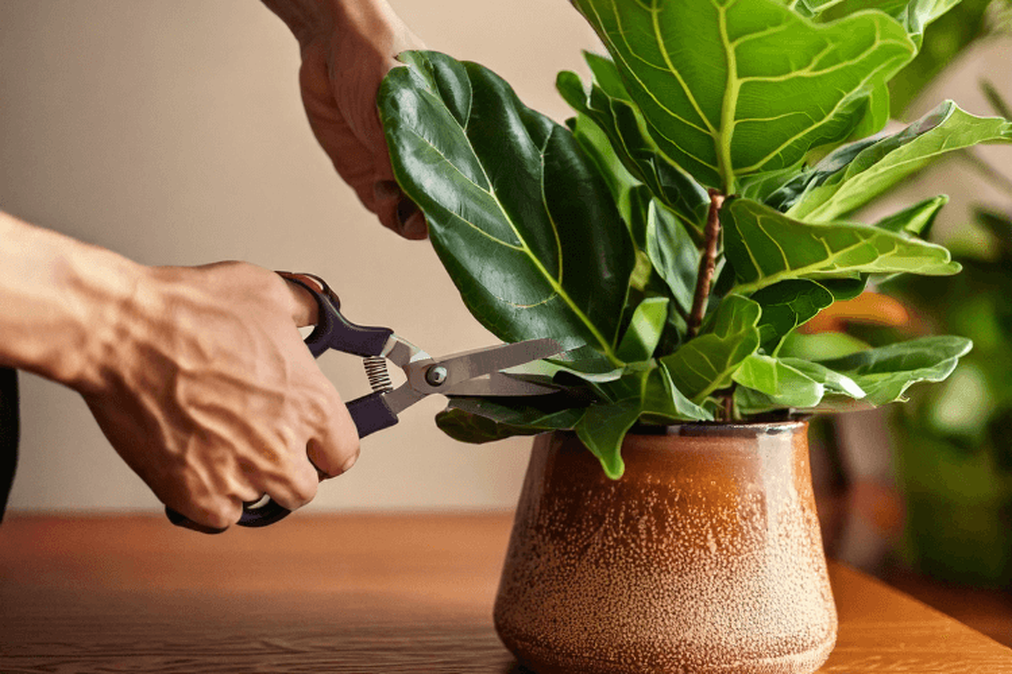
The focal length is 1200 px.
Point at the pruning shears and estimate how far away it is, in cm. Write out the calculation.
Pixel: (383, 391)
Opposite edges: (165, 510), (553, 340)
Size in pixels = sqrt((553 - 165)^2 + (510 - 340)^2) = 424 px
Real size ≈ 17.1 cm
Depth = focal length * real size / size in pixels = 1200 * 17.1 / 424 = 48.4 cm
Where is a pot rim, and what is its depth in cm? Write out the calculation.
Pixel: (722, 427)
Opposite edges: (629, 430), (807, 426)
Size in pixels = sqrt((807 - 629)^2 + (430 - 426)^2) = 178 px
Real size ≈ 6.7 cm
Depth = focal length * real size / size in pixels = 1200 * 6.7 / 178 = 45.2 cm
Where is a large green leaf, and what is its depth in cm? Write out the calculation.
Pixel: (506, 202)
Opposite edges: (401, 57), (611, 356)
Size in pixels = sqrt((611 - 401)^2 + (356 - 57)^2) = 365 px
Real size ≈ 14.5 cm
Depth = focal length * real size / size in pixels = 1200 * 14.5 / 365 = 47.7 cm
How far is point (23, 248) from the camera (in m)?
0.404
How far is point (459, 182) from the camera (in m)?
0.459
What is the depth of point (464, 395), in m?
0.480
